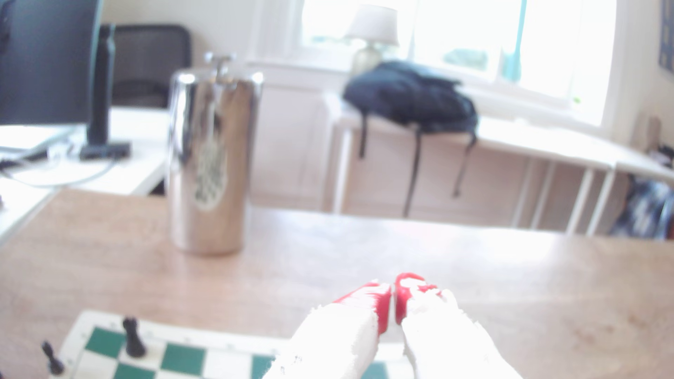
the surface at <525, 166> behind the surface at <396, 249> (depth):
1.304 meters.
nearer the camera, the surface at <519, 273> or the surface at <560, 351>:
The surface at <560, 351>.
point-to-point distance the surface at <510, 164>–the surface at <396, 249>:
1.463 meters.
